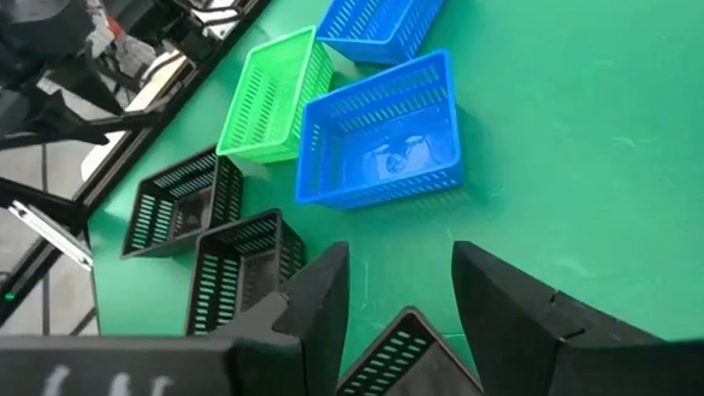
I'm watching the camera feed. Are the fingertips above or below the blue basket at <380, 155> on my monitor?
below
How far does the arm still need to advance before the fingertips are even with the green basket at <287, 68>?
~425 millimeters
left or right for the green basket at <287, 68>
left
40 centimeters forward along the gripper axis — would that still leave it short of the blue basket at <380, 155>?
no
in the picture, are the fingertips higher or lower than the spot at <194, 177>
lower
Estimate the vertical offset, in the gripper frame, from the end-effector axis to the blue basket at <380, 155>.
48 millimeters down
